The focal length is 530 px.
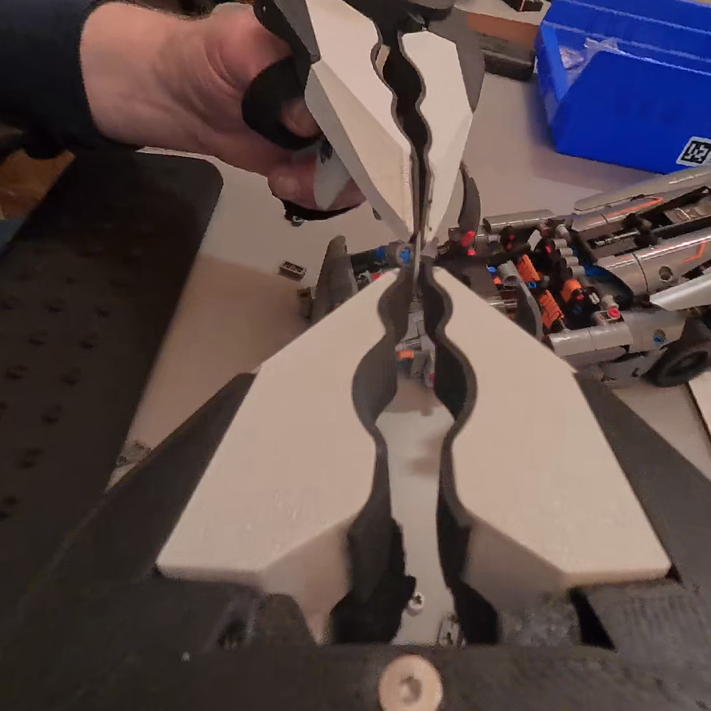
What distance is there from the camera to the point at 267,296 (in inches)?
13.53

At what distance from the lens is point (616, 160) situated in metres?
0.482

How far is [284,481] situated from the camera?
0.077 m

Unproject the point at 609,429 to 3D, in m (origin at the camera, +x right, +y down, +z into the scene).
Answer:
(0.040, 0.011, 0.080)

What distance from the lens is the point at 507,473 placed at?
7.5 cm

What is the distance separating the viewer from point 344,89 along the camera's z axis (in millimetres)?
163

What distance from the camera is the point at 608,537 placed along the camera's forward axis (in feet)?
0.215

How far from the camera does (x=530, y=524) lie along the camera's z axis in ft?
0.223

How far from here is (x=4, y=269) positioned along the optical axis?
0.312 meters

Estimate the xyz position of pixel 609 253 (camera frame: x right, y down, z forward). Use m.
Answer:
(0.150, -0.060, 0.290)

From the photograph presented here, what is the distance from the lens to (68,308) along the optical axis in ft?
0.981

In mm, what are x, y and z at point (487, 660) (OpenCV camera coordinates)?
(13, 29, 52)
